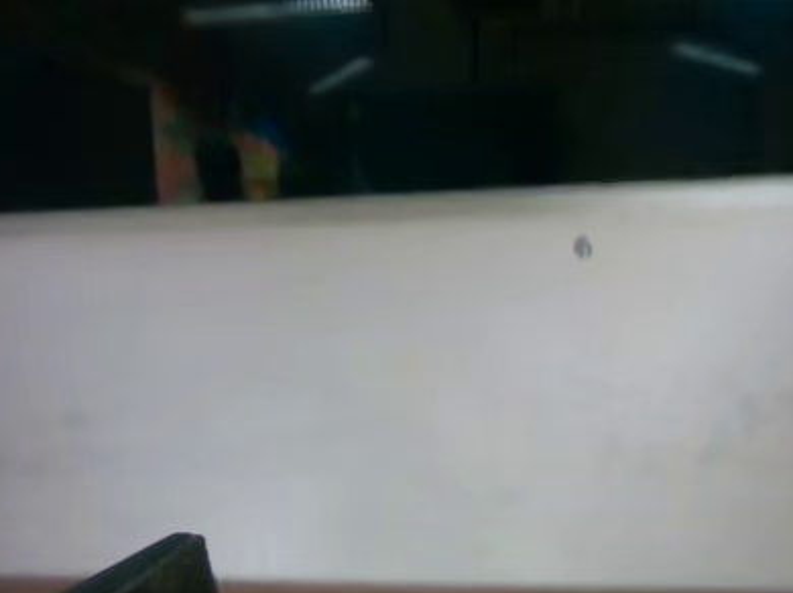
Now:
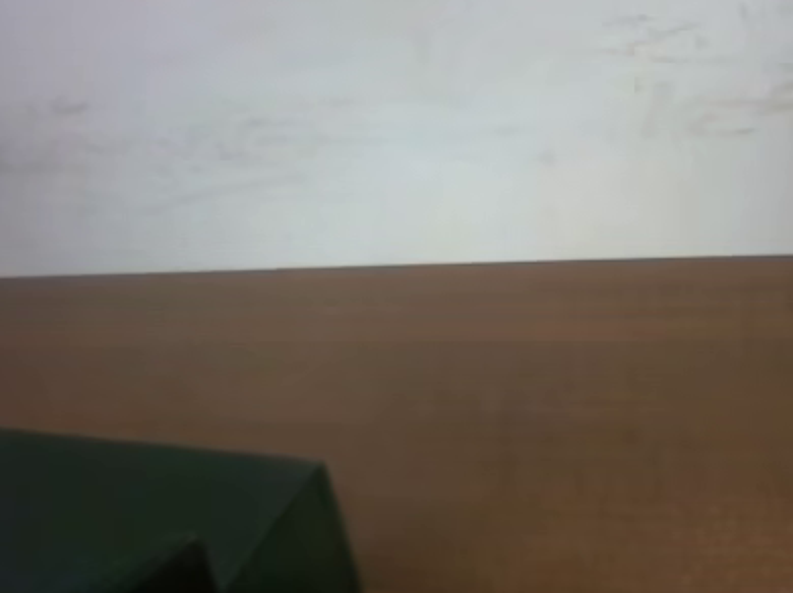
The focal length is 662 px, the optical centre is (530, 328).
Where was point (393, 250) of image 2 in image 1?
[358, 569]
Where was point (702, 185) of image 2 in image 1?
[650, 522]
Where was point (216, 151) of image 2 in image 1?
[206, 466]
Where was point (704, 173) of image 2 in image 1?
[652, 511]
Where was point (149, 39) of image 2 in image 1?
[169, 369]
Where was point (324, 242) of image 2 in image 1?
[292, 557]
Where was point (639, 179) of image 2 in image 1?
[593, 514]
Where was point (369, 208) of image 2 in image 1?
[341, 527]
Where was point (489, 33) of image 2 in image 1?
[465, 385]
